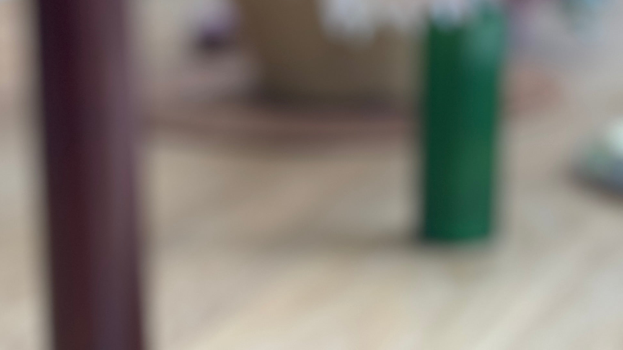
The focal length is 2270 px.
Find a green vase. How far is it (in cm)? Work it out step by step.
Position in the image: (463, 128)
Endpoints: (455, 243), (481, 8)
Apparent size = √((481 - 455)² + (243 - 8)²) = 236 px
Physical size ≈ 12.0 cm
Distance from the camera = focal length × physical size / apparent size = 2270 × 12.0 / 236 = 115.4 cm
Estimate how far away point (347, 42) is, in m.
1.399
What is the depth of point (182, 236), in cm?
122.0
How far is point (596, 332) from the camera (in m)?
1.036
